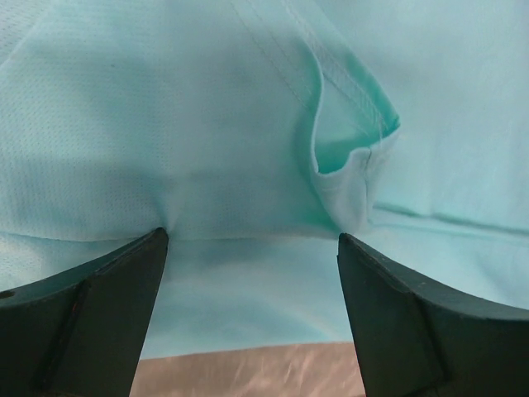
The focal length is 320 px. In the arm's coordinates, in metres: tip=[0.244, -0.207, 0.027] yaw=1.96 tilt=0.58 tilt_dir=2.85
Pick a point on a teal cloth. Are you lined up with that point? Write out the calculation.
Teal cloth: at (230, 124)
Spot straight below the gripper: (239, 222)
Gap right in the image ≈ -0.002 m
Gap up in the image ≈ 0.050 m
Image right, in the arm's axes = (cos(yaw), sin(yaw)) = (cos(1.96), sin(1.96)) = (-0.379, 0.925)
Image up, in the arm's axes = (-sin(yaw), cos(yaw)) = (-0.925, -0.379)
Move = gap right × image right + gap up × image up = -0.002 × (-0.379, 0.925) + 0.050 × (-0.925, -0.379) = (-0.045, -0.021) m
Goal = tip + move = (0.244, -0.207) + (-0.045, -0.021) = (0.199, -0.228) m
Distance to move = √((-0.045)² + (-0.021)²) = 0.050 m
Lined up (within 0.02 m)? 0.050 ≥ 0.02, so no
